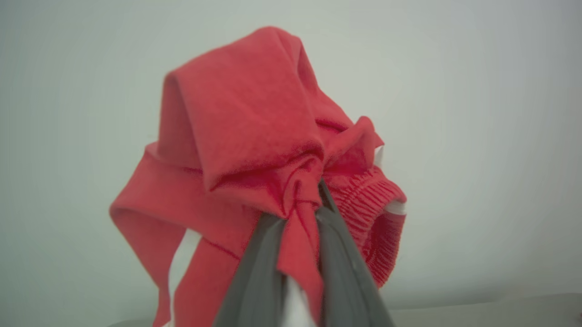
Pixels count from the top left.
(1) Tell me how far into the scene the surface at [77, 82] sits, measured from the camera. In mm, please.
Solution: 326 millimetres
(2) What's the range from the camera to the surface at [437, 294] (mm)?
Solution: 569 millimetres
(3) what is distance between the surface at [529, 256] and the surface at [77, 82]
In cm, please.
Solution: 112.4 centimetres
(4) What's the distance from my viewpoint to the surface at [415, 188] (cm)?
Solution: 46.5 centimetres
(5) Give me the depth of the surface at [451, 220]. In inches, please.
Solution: 19.9 inches
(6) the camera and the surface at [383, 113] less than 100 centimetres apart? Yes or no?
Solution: Yes
